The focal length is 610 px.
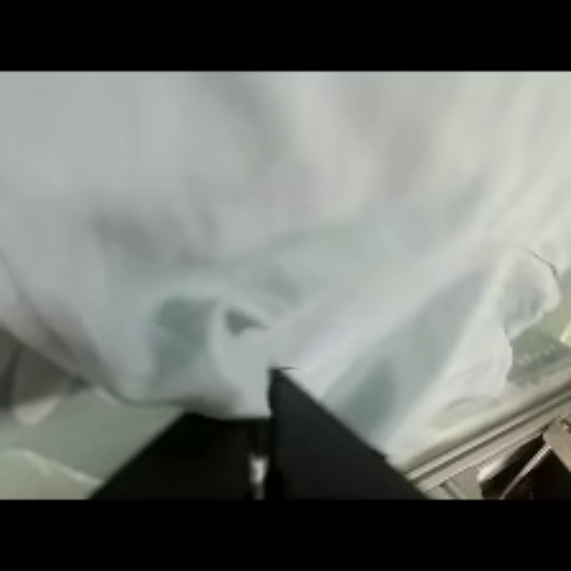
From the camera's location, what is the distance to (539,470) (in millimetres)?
515

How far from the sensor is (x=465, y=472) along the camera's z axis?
16.38 inches

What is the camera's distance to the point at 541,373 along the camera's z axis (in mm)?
394

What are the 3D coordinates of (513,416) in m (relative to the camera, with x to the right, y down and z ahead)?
(0.171, 0.084, 0.423)

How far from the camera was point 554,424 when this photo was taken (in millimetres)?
498

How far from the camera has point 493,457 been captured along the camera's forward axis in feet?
1.466

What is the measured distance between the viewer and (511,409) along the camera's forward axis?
0.405 meters

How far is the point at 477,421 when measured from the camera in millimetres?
376

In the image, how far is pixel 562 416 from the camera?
49.7cm

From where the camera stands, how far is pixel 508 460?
48.8 centimetres
